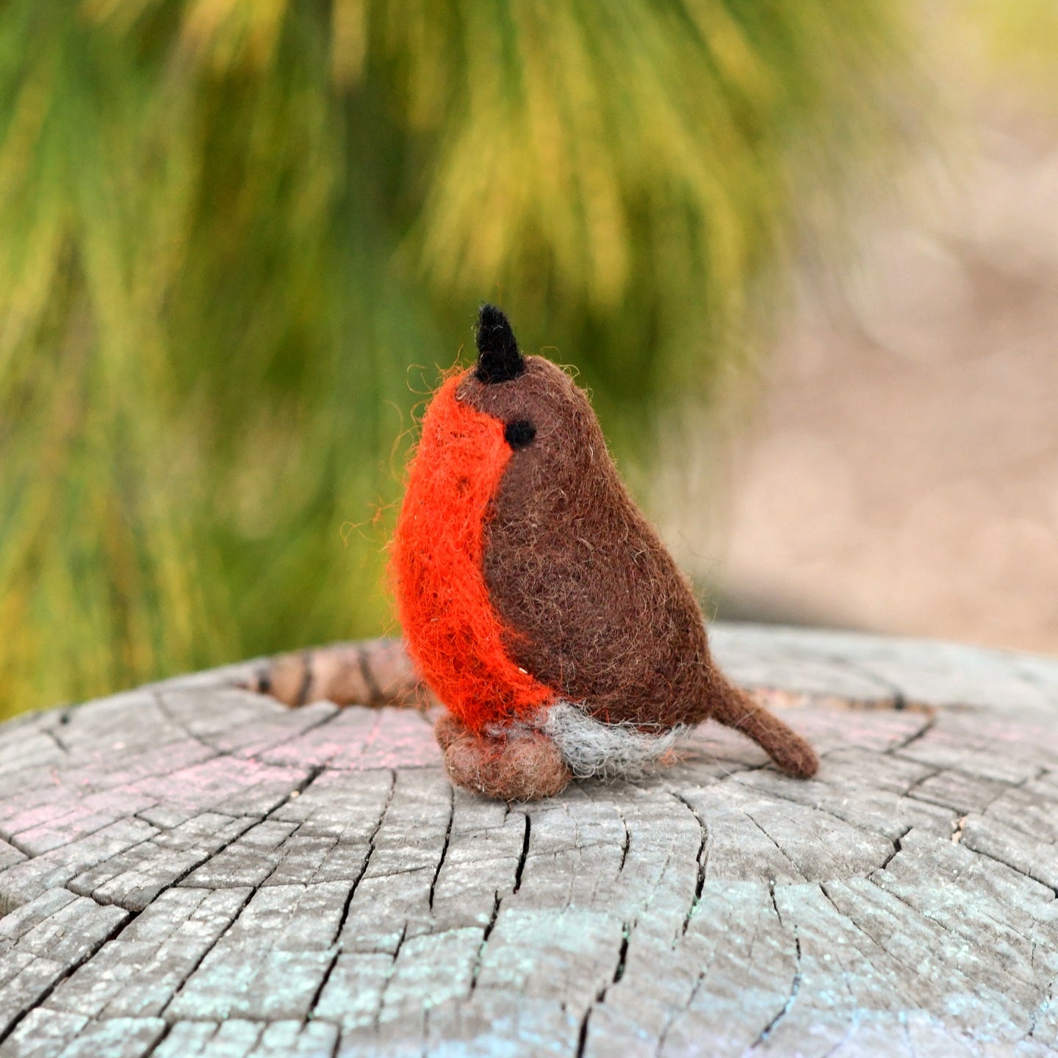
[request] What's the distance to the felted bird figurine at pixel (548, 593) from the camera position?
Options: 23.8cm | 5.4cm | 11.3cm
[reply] 23.8cm
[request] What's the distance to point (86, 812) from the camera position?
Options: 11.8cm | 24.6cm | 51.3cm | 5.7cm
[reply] 24.6cm
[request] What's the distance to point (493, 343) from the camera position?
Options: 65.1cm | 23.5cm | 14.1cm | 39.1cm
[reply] 23.5cm
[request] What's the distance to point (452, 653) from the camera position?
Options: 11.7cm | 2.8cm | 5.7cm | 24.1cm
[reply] 24.1cm
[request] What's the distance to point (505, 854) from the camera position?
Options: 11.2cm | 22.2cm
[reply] 22.2cm
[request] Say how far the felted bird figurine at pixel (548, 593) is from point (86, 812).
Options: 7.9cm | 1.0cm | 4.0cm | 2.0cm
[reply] 7.9cm
